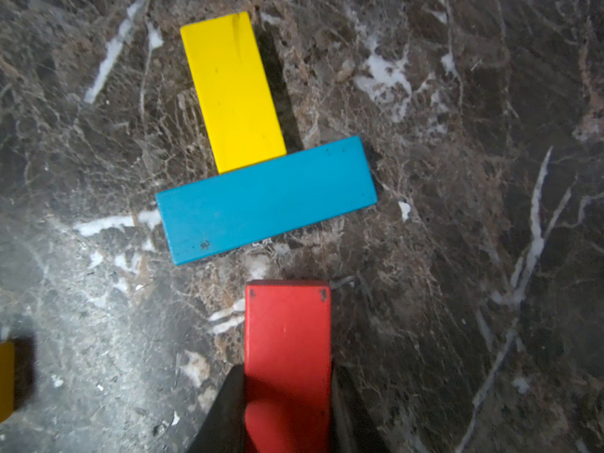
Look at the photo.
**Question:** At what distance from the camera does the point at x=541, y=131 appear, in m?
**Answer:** 0.14 metres

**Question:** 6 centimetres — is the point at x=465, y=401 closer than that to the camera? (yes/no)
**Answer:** No

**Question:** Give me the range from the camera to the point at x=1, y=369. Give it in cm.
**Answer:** 9 centimetres

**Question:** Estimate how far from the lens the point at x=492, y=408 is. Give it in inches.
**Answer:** 5 inches

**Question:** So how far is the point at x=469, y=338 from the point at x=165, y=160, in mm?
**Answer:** 168 millimetres

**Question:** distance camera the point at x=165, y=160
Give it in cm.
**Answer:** 11 centimetres

